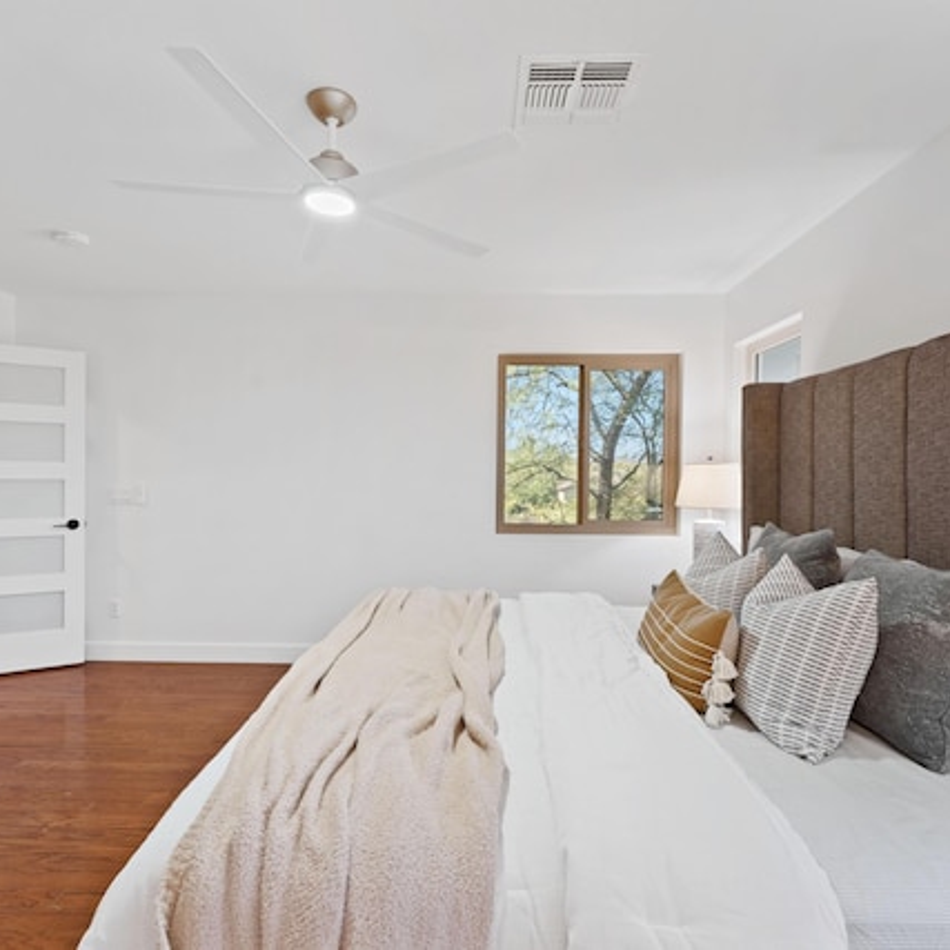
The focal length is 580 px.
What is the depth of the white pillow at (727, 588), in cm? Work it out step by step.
Opposite edges: (687, 587), (765, 554)
Real span ≈ 28.5 cm
Span in pixels = √((765 - 687)² + (587 - 554)²) = 85 px
Depth = focal length · real span / span in pixels = 580 · 28.5 / 85 = 194.5 cm
